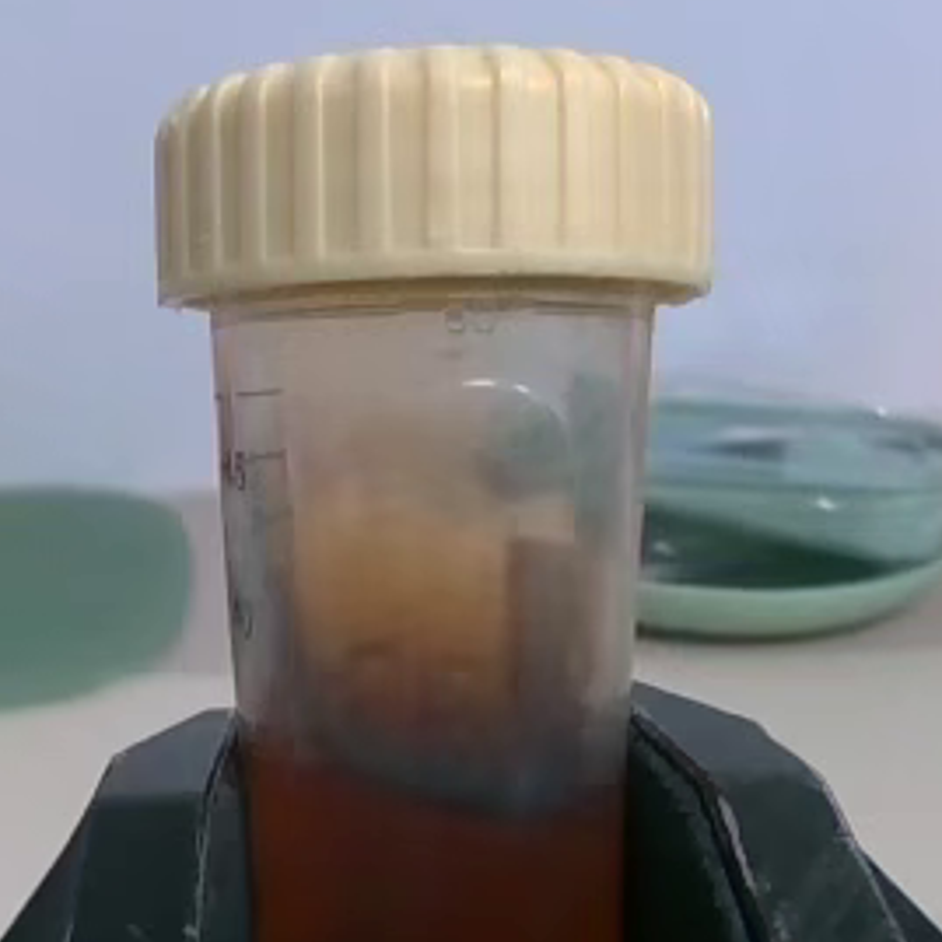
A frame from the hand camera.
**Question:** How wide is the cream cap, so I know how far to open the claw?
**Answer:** 0.012 m

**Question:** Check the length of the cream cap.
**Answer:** 0.031 m

